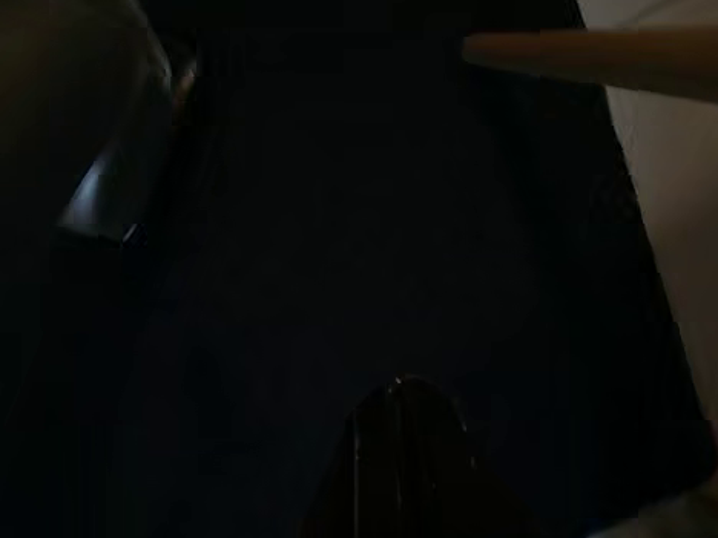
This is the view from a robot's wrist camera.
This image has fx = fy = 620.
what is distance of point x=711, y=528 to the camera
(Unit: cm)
Close to 86.8 cm.
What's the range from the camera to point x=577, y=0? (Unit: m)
Close to 0.638 m.
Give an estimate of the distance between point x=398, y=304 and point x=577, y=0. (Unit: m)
The distance is about 0.356 m.
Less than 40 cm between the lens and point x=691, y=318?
no
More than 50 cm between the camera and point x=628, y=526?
yes
